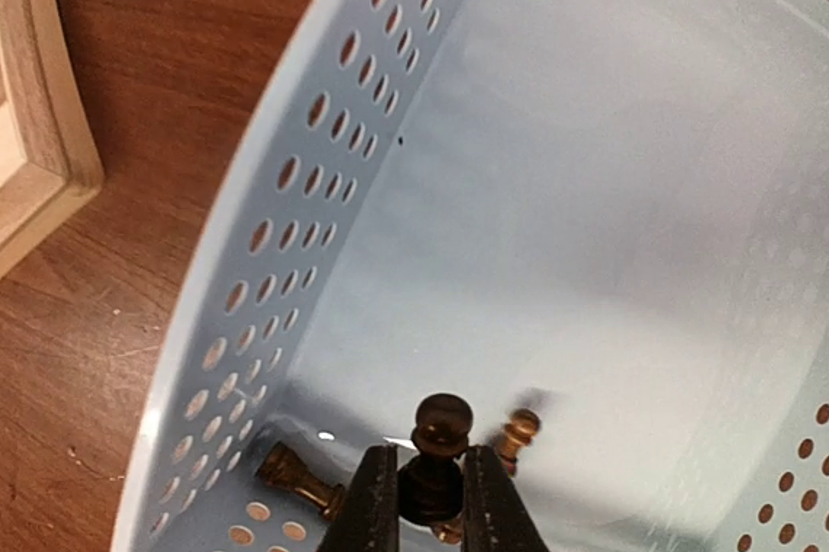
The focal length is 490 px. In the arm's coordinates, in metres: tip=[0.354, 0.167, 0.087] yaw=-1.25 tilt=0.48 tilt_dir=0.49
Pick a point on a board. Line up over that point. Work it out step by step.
Board: pixel (22, 145)
Going straight down, the gripper lands at: (448, 375)
Gap right in the image ~ -0.173 m
Gap up in the image ~ 0.088 m
Image right, in the arm's axes = (cos(yaw), sin(yaw)) = (cos(-1.25), sin(-1.25)) = (0.315, -0.949)
Image up, in the arm's axes = (-sin(yaw), cos(yaw)) = (0.949, 0.315)
Move = gap right * image right + gap up * image up = -0.173 * (0.315, -0.949) + 0.088 * (0.949, 0.315) = (0.029, 0.192) m
Target = tip + move = (0.354, 0.167) + (0.029, 0.192) = (0.383, 0.359) m
Distance to move = sqrt(0.029**2 + 0.192**2) = 0.194 m
Lined up to begin with (within 0.02 m)? 0.194 >= 0.02, so no
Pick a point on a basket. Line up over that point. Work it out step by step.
Basket: pixel (551, 166)
Going straight down, the gripper lands at: (448, 375)
Gap right in the image ~ 0.038 m
Gap up in the image ~ 0.072 m
Image right, in the arm's axes = (cos(yaw), sin(yaw)) = (cos(-1.25), sin(-1.25)) = (0.315, -0.949)
Image up, in the arm's axes = (-sin(yaw), cos(yaw)) = (0.949, 0.315)
Move = gap right * image right + gap up * image up = 0.038 * (0.315, -0.949) + 0.072 * (0.949, 0.315) = (0.080, -0.013) m
Target = tip + move = (0.354, 0.167) + (0.080, -0.013) = (0.434, 0.154) m
Distance to move = sqrt(0.080**2 + (-0.013)**2) = 0.081 m
Lined up to begin with (within 0.02 m)? 0.081 >= 0.02, so no
